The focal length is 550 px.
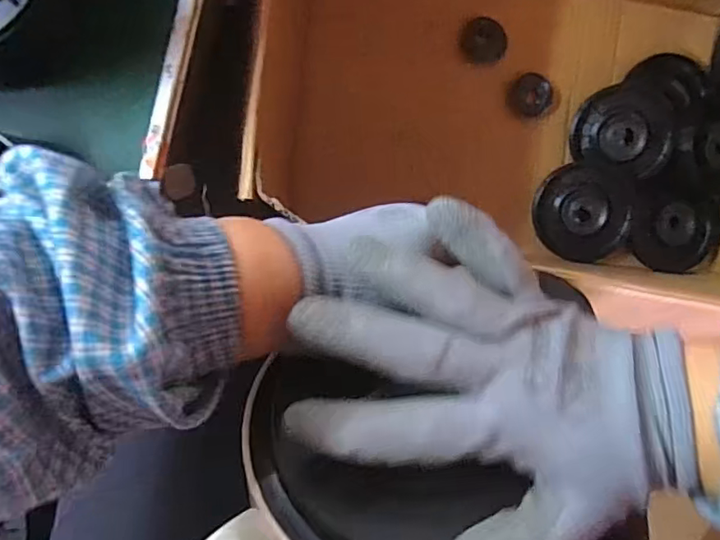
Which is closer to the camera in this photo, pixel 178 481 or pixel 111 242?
pixel 111 242

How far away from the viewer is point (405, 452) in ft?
0.65

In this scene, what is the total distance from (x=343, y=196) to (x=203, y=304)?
0.59m

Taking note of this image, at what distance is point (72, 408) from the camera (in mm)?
172

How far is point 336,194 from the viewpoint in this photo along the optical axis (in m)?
0.78

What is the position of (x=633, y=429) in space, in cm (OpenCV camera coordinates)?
(10.4, 6.0, 19.9)

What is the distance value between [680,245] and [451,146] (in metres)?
0.38

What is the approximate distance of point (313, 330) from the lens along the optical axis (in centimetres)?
20.3

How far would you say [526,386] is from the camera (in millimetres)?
207

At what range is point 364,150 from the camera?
812mm

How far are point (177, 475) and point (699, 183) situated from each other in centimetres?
79.3

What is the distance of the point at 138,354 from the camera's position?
0.531 feet

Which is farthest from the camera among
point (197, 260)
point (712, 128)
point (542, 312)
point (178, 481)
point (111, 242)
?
point (712, 128)

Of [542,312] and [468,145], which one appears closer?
[542,312]

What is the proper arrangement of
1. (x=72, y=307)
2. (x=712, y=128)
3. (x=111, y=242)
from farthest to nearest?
(x=712, y=128) → (x=111, y=242) → (x=72, y=307)

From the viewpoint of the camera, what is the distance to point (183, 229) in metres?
0.21

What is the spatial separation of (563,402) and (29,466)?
17.7 centimetres

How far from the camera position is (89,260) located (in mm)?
172

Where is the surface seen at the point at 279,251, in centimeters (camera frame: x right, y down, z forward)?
(-3.1, -0.8, 22.2)

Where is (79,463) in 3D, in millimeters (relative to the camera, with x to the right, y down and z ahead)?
(-91, 63, 186)

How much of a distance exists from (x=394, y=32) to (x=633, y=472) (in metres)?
0.72

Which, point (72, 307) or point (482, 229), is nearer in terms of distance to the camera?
point (72, 307)

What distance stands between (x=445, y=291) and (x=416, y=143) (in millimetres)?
645
